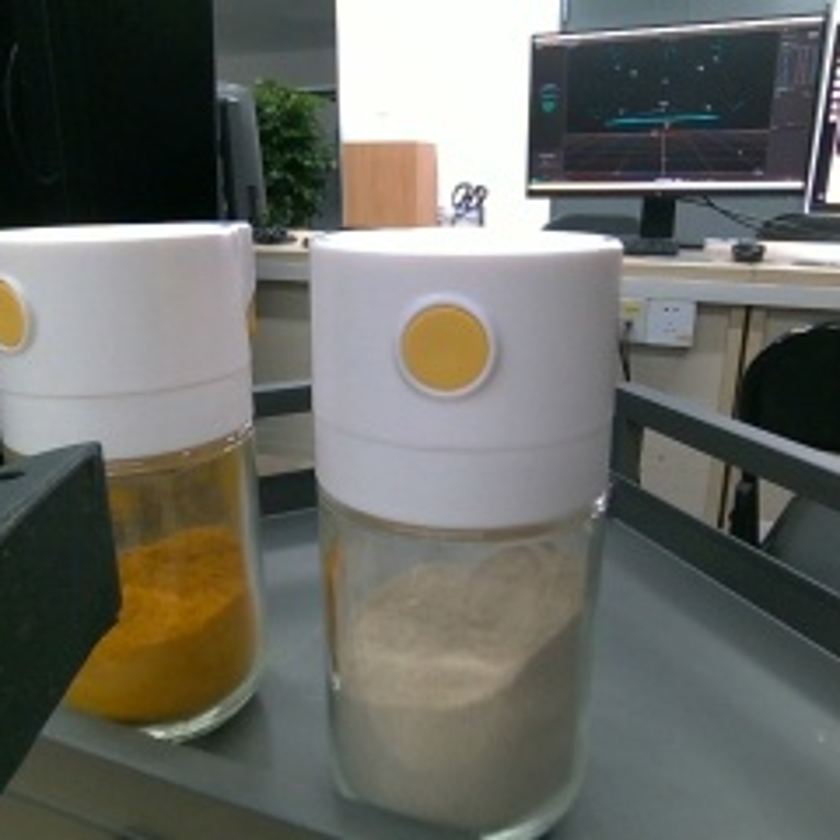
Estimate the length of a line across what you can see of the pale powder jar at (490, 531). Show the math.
Actual size: about 6.0 cm
Edges: (319, 524), (599, 536)
Size in the image = sqrt((599 - 319)^2 + (536 - 524)^2) = 280 px
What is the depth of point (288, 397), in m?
0.345
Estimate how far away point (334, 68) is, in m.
4.019
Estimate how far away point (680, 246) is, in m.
1.650
